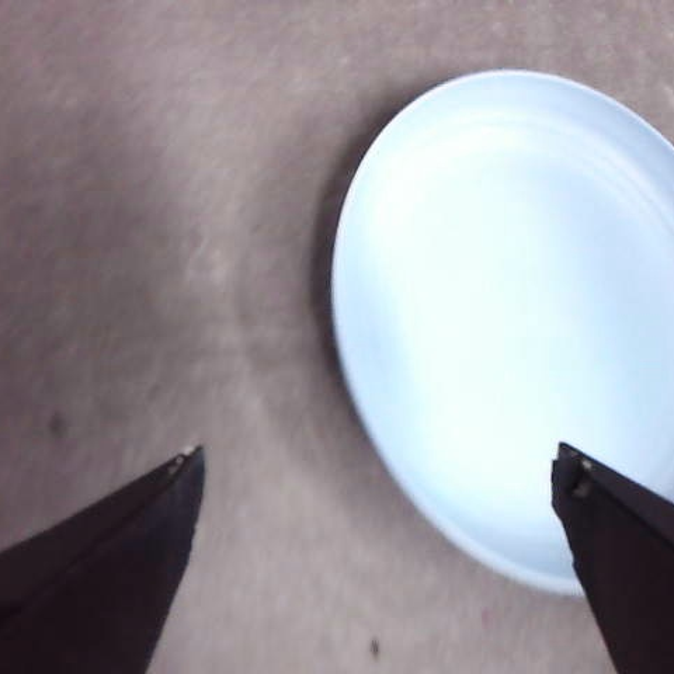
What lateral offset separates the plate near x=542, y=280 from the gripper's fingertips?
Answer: Right by 70 millimetres.
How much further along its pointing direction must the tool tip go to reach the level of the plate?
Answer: 151 millimetres.
